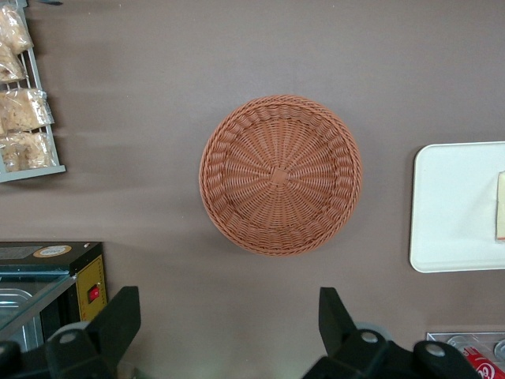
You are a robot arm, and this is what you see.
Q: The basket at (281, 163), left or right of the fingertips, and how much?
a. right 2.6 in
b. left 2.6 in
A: a
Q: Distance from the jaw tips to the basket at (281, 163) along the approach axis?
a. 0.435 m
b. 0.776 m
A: a
